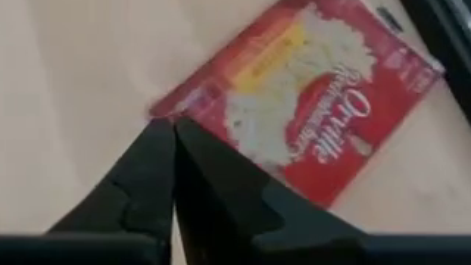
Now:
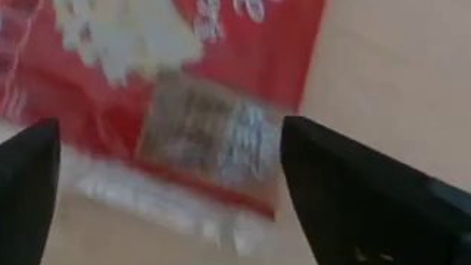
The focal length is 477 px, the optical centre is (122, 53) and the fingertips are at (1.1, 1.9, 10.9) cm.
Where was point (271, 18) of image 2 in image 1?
[328, 165]
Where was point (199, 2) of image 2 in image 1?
[298, 138]
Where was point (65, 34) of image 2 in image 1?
[227, 119]
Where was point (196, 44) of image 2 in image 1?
[287, 158]
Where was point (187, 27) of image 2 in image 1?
[287, 147]
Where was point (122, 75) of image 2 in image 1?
[247, 153]
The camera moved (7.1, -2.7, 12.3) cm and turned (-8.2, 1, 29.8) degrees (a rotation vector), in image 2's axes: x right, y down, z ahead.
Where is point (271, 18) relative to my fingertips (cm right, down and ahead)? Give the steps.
In image 1: (328, 165)
Lens distortion: too large to triangulate
Depth by eye ≈ 13.8 cm
Right of the camera = (x - centre x) · depth / focal length = (271 - 122) · 13.8 / 477 = 4.3 cm
Down from the camera = (y - centre y) · depth / focal length = (18 - 53) · 13.8 / 477 = -1.0 cm
From the fingertips = (right, down, depth) - fingertips = (4.3, -1.0, 13.8) - (1.1, 1.9, 10.9) = (3.2, -2.9, 2.9) cm
Between the fingers? no
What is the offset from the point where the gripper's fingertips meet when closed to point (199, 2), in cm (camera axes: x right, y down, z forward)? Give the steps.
In image 1: (298, 138)
Lens distortion: small
Corrected for the turn = (298, 138) rotated by (8.2, -1, -29.8) degrees = (290, -24)
Disparity in x = 290 - 199 = 91 px
Pixels from centre = 290 - 122 = 168 px
Depth = (focal length · move right - pixels from centre · move ahead) / disparity = (477 · 7.1 - 168 · 12.3) / 91 = (3386.7 - 2066.4) / 91 = 1320.3 / 91 = 14.5 cm
Right of the camera = (x - centre x) · depth / focal length = (199 - 122) · 14.5 / 477 = 2.3 cm
Down from the camera = (y - centre y) · depth / focal length = (2 - 53) · 14.5 / 477 = -1.6 cm
From the fingertips = (right, down, depth) - fingertips = (2.3, -1.6, 14.5) - (1.1, 1.9, 10.9) = (1.2, -3.5, 3.6) cm
Between the fingers? no
